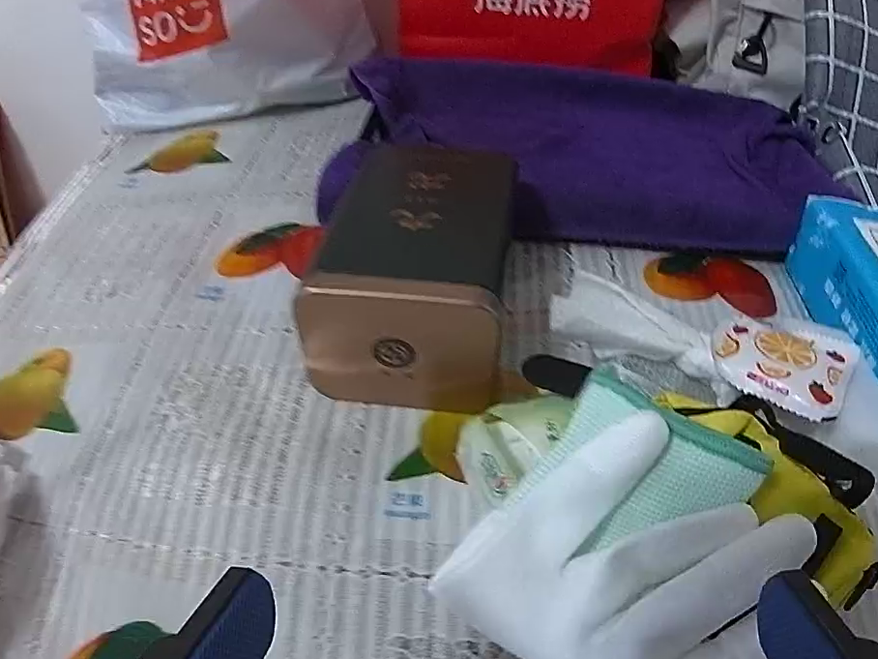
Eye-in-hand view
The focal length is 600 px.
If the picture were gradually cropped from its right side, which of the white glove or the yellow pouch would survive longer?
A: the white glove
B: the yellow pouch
A
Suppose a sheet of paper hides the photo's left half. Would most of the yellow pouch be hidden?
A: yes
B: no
B
